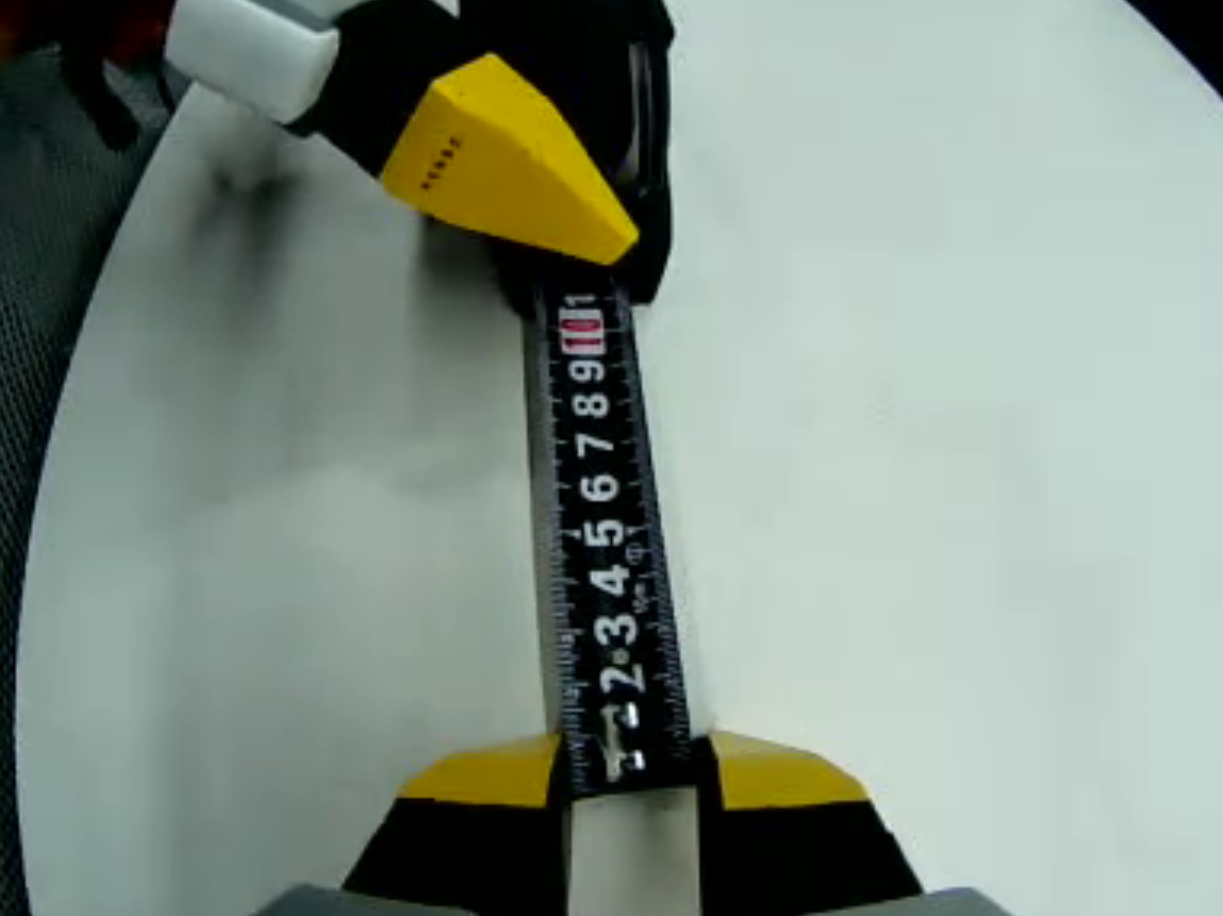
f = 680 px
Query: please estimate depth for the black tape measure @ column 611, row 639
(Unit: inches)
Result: 5 inches
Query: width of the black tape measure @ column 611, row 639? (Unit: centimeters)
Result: 2 centimeters
